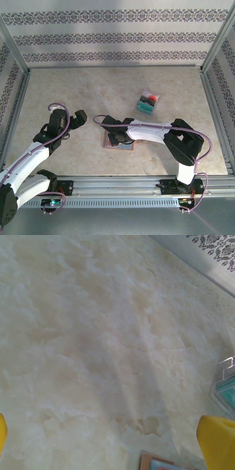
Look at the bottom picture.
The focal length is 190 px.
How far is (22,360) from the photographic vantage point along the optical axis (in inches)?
8.31

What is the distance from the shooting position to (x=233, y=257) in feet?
1.750

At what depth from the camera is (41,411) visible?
0.204 metres

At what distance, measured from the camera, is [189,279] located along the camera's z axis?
19.64 inches

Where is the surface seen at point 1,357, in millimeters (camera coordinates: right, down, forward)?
(-127, 5, 199)

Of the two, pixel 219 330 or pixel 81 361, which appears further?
pixel 219 330

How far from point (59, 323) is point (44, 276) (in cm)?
7.4

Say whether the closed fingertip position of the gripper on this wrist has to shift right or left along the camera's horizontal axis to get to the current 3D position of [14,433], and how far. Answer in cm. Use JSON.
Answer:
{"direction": "left", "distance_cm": 9.6}

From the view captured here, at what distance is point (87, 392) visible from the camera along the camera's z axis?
0.797ft

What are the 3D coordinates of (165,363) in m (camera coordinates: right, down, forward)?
(0.082, 0.019, 0.343)

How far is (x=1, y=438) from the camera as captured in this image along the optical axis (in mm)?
85

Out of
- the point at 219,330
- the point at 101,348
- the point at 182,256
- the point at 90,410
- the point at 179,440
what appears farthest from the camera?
the point at 182,256

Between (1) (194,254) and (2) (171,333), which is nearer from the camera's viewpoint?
(2) (171,333)

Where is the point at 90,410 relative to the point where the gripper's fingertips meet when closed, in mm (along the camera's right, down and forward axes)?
(-26, 38, 143)

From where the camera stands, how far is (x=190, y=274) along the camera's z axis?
513 millimetres

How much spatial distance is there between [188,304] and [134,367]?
9.55 inches

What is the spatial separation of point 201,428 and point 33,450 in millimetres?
168

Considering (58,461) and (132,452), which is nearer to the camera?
(58,461)

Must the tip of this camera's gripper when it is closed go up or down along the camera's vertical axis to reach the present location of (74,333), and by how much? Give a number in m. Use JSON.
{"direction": "up", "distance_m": 0.062}

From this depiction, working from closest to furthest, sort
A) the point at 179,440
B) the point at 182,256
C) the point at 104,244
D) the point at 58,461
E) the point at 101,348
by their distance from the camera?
the point at 58,461
the point at 101,348
the point at 179,440
the point at 104,244
the point at 182,256

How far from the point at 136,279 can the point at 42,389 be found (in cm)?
27.8

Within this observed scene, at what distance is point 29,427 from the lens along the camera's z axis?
0.193 metres

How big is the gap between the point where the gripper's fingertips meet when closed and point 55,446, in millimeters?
139

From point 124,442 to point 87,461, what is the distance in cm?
5.5

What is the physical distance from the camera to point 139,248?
42.5cm

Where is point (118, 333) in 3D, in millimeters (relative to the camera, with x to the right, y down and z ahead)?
(1, -30, 306)

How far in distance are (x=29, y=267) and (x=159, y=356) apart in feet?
0.807
